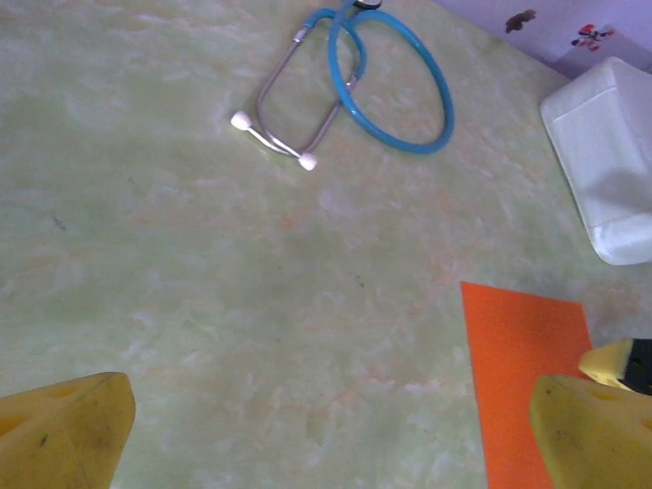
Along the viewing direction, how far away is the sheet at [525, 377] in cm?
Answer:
36 centimeters
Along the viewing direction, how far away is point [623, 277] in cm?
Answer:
53 centimeters
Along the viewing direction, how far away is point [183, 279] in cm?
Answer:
23 centimeters
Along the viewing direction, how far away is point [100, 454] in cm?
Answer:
8 centimeters
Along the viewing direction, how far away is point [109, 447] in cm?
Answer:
9 centimeters
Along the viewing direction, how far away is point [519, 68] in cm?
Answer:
57 centimeters
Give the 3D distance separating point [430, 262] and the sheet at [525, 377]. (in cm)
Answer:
14 centimeters
